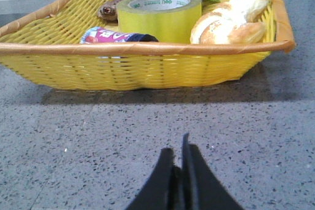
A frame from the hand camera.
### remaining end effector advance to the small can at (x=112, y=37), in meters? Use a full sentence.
Looking down the gripper's axis, the fingertips are behind the small can at (x=112, y=37) by 0.208 meters.

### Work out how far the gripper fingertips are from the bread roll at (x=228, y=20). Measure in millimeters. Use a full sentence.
Right now, the bread roll at (x=228, y=20) is 217 millimeters from the gripper tips.

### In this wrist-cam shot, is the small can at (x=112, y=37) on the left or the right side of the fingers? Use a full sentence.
For alignment with the small can at (x=112, y=37), the direction of travel is left.

